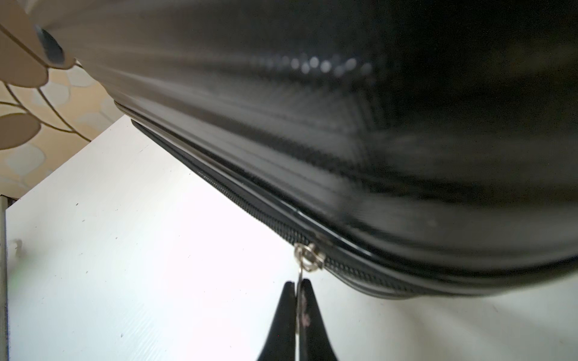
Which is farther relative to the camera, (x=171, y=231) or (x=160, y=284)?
(x=171, y=231)

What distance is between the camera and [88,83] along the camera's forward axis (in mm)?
530

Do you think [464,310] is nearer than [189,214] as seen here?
Yes

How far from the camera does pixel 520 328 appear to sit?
123 millimetres

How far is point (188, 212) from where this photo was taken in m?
0.258

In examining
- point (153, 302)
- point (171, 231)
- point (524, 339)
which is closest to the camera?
point (524, 339)

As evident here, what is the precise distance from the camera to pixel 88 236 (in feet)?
0.953

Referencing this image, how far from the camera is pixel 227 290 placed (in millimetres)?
189

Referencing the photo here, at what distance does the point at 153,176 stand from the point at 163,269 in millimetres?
163

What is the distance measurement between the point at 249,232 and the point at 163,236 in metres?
0.118

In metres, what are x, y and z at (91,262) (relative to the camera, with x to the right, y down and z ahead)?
(-0.256, 0.101, 0.260)

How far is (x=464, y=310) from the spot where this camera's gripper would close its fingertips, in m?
0.126

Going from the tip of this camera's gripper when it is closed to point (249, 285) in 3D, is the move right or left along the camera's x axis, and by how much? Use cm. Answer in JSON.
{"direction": "left", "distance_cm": 3.8}

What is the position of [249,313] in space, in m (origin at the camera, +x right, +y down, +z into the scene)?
(-0.035, 0.107, 0.172)

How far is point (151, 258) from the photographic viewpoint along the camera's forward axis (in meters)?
0.235

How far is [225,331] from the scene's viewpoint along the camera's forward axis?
170 millimetres

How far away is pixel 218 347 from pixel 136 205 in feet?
0.765

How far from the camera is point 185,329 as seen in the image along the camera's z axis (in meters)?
0.180

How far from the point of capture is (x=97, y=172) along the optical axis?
386mm

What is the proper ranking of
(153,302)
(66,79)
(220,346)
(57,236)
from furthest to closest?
(66,79) > (57,236) > (153,302) > (220,346)

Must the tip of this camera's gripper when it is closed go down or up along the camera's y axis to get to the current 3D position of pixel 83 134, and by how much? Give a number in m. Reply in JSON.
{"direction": "up", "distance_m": 0.160}

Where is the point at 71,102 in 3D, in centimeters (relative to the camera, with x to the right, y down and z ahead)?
(-55.5, -17.9, 51.1)

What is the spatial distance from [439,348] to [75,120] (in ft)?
2.626

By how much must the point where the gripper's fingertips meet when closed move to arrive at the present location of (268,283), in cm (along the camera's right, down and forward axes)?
(-2.0, 3.7, 8.6)

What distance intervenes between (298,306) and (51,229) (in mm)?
461

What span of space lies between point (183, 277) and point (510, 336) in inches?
10.20

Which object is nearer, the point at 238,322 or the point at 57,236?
the point at 238,322
